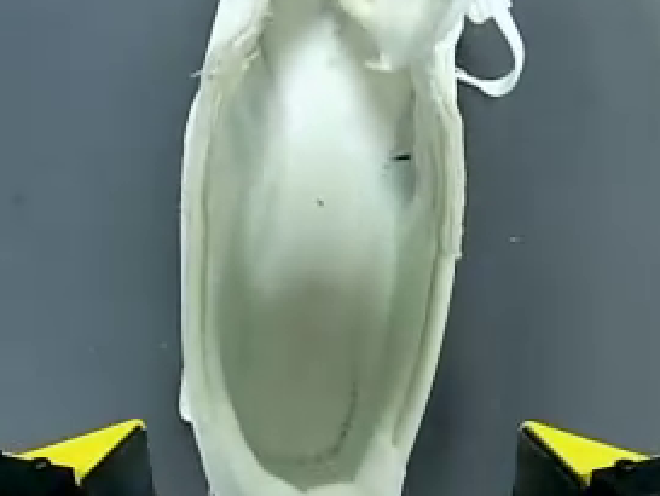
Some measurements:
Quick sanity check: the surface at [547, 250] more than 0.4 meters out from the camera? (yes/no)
no

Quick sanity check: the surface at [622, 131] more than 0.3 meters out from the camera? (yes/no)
no

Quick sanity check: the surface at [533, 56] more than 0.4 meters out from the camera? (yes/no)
no

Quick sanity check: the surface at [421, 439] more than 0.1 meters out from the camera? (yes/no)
yes

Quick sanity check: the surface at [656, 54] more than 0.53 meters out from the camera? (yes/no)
no

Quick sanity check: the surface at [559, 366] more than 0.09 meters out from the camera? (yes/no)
yes

